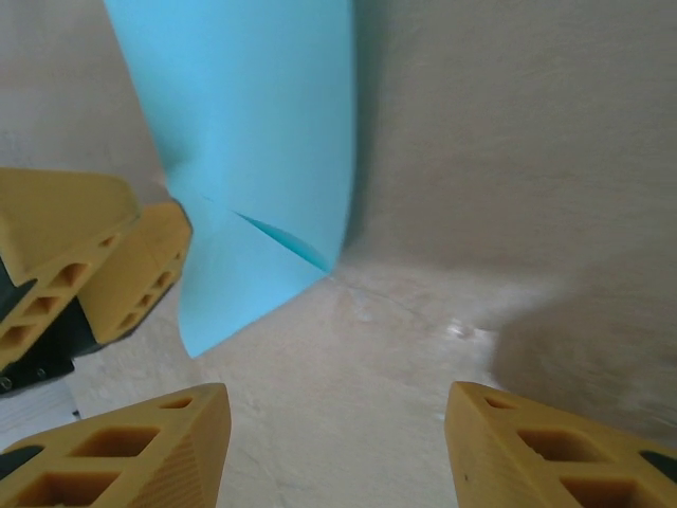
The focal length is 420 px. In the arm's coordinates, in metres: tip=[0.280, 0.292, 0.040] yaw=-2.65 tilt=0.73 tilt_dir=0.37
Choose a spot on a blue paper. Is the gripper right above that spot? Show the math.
Blue paper: at (245, 82)
Spot straight below the gripper: (408, 347)
Error right in the image: about -0.057 m
Error up in the image: about 0.067 m
Image right, in the arm's axes = (cos(yaw), sin(yaw)) = (cos(-2.65), sin(-2.65)) = (-0.882, -0.472)
Image up, in the arm's axes = (-sin(yaw), cos(yaw)) = (0.472, -0.882)
Move = error right * image right + error up * image up = -0.057 * (-0.882, -0.472) + 0.067 * (0.472, -0.882) = (0.082, -0.032) m
Target = tip + move = (0.280, 0.292) + (0.082, -0.032) = (0.362, 0.260) m
Length of the move = sqrt(0.082^2 + (-0.032)^2) = 0.088 m
Lined up (within 0.02 m)? 0.088 >= 0.02, so no
